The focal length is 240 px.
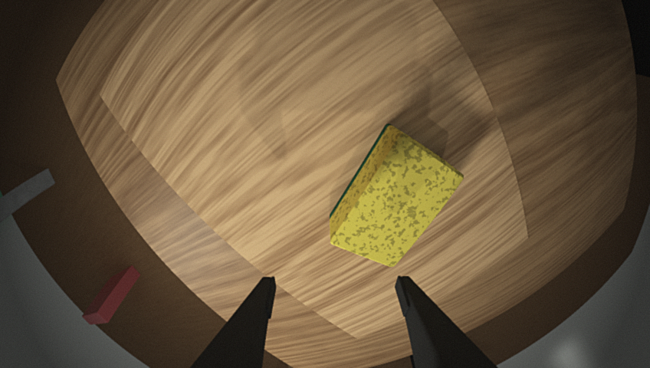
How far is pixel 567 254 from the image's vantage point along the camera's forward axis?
24.5cm

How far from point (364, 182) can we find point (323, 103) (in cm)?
6.2

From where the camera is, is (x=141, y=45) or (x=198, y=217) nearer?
(x=141, y=45)

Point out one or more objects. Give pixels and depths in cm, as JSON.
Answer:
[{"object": "sponge", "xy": [392, 198], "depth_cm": 15.1}]

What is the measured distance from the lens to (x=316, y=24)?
13.9 cm

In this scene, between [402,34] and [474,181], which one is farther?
[474,181]

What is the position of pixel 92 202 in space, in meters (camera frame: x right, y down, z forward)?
(-1.595, 0.124, 1.094)

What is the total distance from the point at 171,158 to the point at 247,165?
7.3cm

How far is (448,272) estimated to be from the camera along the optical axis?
0.769ft

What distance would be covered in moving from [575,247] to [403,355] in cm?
35.8

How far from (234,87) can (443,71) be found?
15.4 cm

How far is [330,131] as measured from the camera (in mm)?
171

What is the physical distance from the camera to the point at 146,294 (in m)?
1.450

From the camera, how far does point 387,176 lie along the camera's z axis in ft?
0.474

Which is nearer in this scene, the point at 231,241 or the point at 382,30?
the point at 382,30

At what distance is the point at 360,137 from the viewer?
0.568 ft

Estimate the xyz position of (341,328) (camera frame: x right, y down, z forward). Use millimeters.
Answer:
(22, 189, 274)

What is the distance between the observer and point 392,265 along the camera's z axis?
0.176 m
